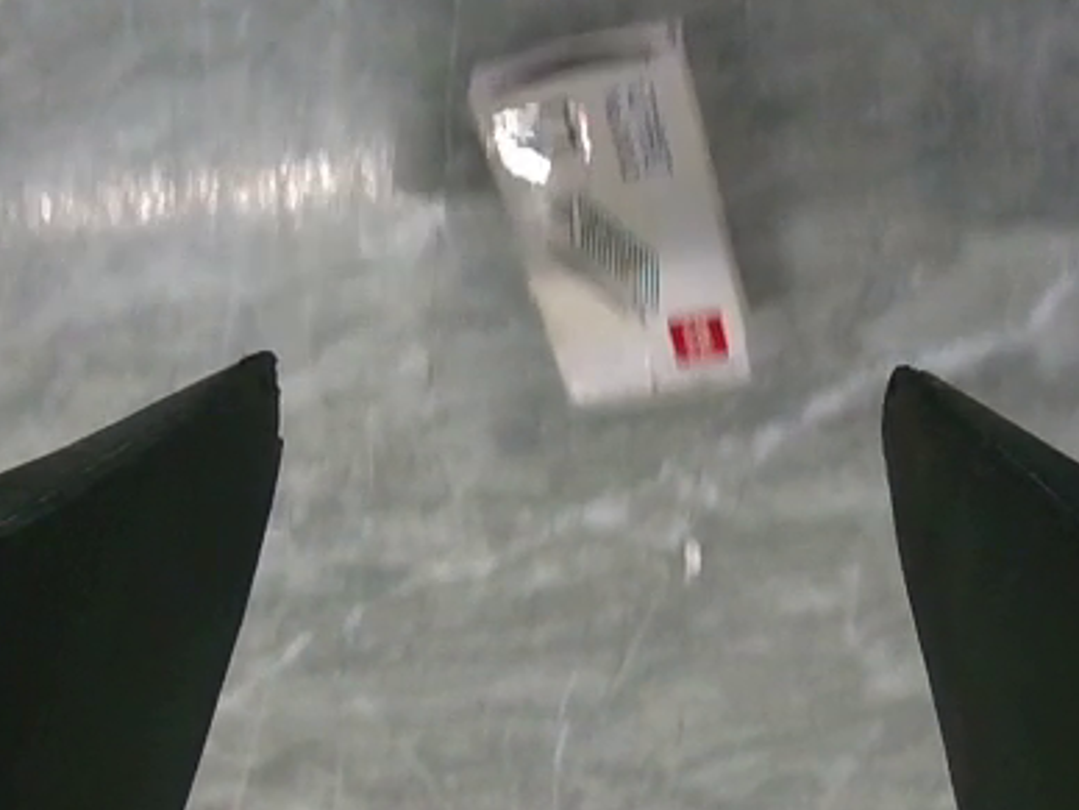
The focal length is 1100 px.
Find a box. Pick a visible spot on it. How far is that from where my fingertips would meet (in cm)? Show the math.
Where the fingertips would meet: at (576, 389), depth: about 14.9 cm
Box: at (590, 135), depth: about 15.6 cm
Forward = object depth - fingertip depth = 15.6 - 14.9 = 0.7 cm
Right of the fingertips: about 0.2 cm
Down from the fingertips: about -3.5 cm
Distance = sqrt(forward^2 + right^2 + down^2) = sqrt(0.7^2 + 0.2^2 + (-3.5)^2) = 3.6 cm
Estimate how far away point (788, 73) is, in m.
0.167
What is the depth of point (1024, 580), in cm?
9.6
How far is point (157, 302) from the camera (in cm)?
19.3
